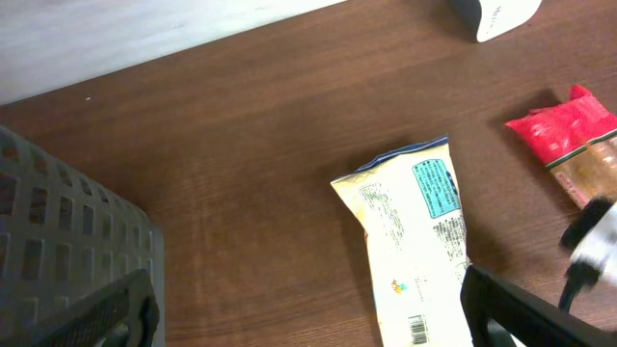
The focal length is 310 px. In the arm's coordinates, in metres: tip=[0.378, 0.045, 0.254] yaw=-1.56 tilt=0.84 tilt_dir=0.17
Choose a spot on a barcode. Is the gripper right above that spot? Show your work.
Barcode: at (416, 323)
Spot straight below the gripper: (347, 292)
Error right in the image ≈ 0.067 m
Error up in the image ≈ -0.028 m
Image right, in the arm's axes = (cos(yaw), sin(yaw)) = (cos(-1.56), sin(-1.56)) = (0.011, -1.000)
Image up, in the arm's axes = (-sin(yaw), cos(yaw)) = (1.000, 0.011)
Move = error right × image right + error up × image up = 0.067 × (0.011, -1.000) + (-0.028) × (1.000, 0.011) = (-0.027, -0.067) m
Goal = tip + move = (0.378, 0.045) + (-0.027, -0.067) = (0.351, -0.022) m
Length of the move = √((-0.027)² + (-0.067)²) = 0.072 m
Lined up (within 0.02 m)? 0.072 ≥ 0.02, so no
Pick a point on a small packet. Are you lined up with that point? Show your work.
Small packet: at (569, 130)
Spot straight below the gripper: (347, 292)
Error right in the image ≈ 0.242 m
Error up in the image ≈ 0.163 m
Image right, in the arm's axes = (cos(yaw), sin(yaw)) = (cos(-1.56), sin(-1.56)) = (0.011, -1.000)
Image up, in the arm's axes = (-sin(yaw), cos(yaw)) = (1.000, 0.011)
Move = error right × image right + error up × image up = 0.242 × (0.011, -1.000) + 0.163 × (1.000, 0.011) = (0.166, -0.240) m
Goal = tip + move = (0.378, 0.045) + (0.166, -0.240) = (0.544, -0.195) m
Length of the move = √(0.166² + (-0.240)²) = 0.292 m
Lined up (within 0.02 m)? 0.292 ≥ 0.02, so no
